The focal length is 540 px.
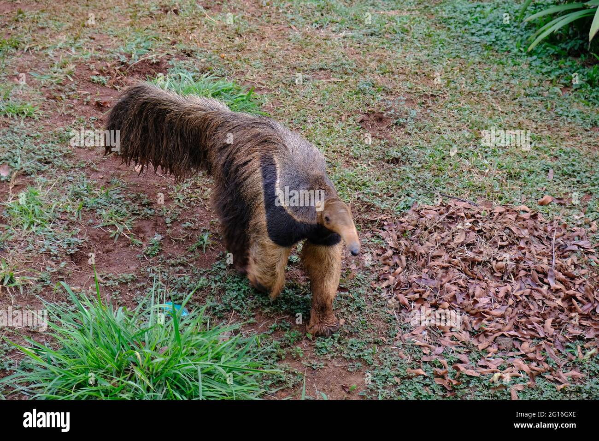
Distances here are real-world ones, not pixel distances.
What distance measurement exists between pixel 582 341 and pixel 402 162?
3.17m

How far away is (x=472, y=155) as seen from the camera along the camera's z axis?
24.2 ft

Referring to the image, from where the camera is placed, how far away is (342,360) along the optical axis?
16.3 ft

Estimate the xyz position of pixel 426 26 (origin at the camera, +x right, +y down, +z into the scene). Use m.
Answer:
(2.33, -3.56, 9.98)

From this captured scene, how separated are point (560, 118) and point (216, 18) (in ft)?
19.6

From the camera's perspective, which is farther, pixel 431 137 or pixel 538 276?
pixel 431 137

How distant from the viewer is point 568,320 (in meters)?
5.32

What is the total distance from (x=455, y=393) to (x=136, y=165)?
4349 mm

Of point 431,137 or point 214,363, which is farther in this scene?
point 431,137

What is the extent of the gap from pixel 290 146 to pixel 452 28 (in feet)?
20.3

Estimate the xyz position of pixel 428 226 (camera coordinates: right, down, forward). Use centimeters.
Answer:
(149, 7, 627)

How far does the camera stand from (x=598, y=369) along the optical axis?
4898mm

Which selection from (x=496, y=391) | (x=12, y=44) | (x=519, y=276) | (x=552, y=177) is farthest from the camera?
(x=12, y=44)

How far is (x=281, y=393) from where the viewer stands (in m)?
4.52

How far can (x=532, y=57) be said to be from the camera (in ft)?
30.0

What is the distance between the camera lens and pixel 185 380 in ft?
13.2

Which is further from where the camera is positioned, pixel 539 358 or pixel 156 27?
pixel 156 27

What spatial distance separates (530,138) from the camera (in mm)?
7691

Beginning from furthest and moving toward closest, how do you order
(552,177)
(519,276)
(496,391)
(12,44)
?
1. (12,44)
2. (552,177)
3. (519,276)
4. (496,391)

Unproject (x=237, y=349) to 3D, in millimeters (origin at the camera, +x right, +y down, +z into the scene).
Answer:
(-550, 1148, 4820)

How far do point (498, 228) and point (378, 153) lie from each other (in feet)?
6.54

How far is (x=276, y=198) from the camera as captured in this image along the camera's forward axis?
16.1ft

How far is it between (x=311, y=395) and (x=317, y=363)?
14.7 inches
